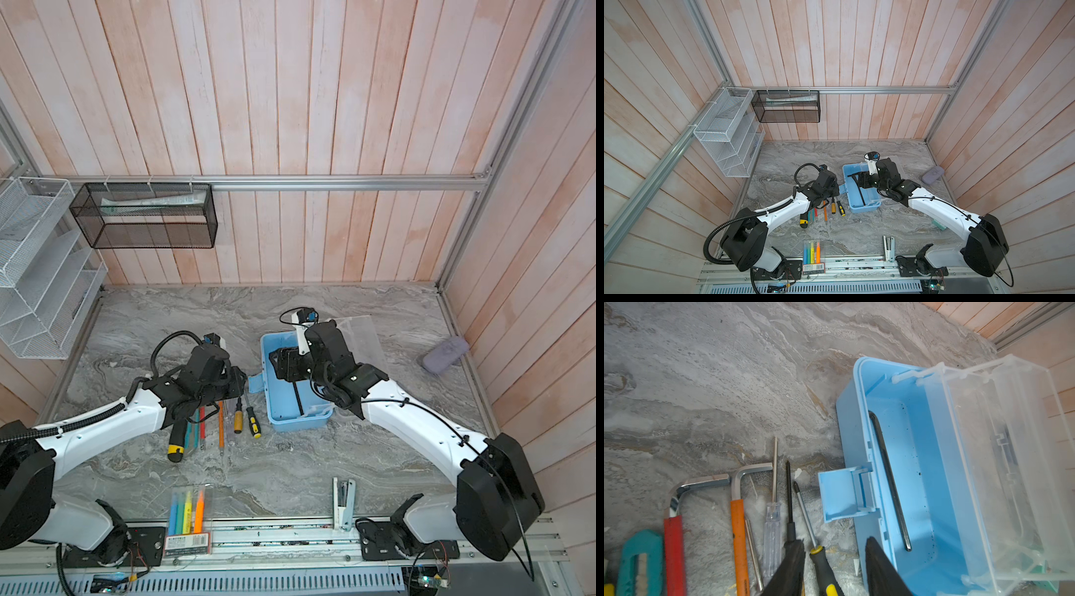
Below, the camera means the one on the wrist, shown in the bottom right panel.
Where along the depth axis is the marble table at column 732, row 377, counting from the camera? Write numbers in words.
Nineteen centimetres
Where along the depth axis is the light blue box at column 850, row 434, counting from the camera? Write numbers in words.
Twenty centimetres
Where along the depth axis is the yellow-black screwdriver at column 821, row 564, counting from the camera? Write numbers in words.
Eighteen centimetres
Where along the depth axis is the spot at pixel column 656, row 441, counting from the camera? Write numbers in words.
Sixteen centimetres
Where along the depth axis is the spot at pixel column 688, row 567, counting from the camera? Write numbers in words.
Fifteen centimetres
